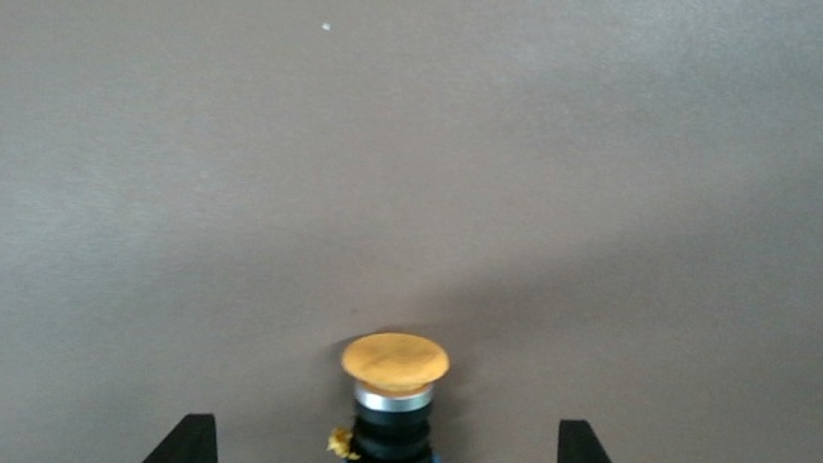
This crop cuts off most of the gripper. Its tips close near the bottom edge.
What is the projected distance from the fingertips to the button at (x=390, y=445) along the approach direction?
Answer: ~0.043 metres
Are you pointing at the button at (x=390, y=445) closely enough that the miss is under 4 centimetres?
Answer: yes
